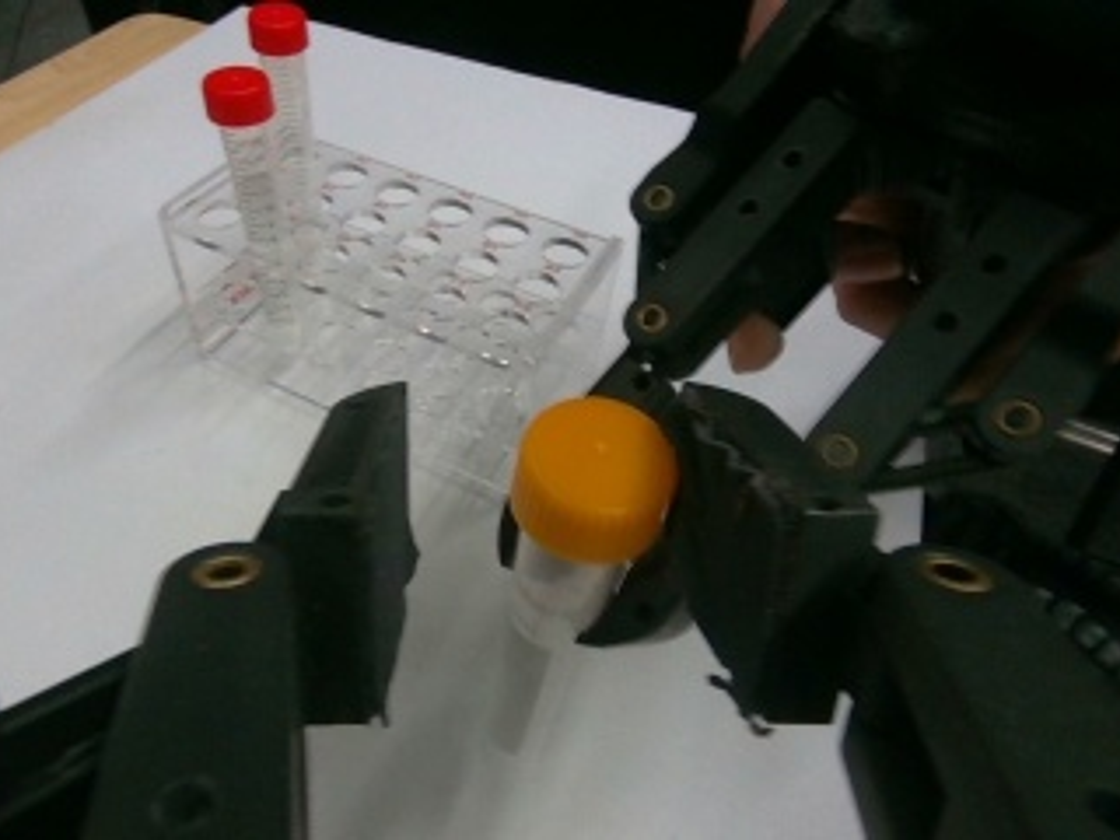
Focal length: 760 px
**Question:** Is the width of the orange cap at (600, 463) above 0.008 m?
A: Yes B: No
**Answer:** A

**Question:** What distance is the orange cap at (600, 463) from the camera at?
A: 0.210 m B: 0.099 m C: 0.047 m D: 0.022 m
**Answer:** B

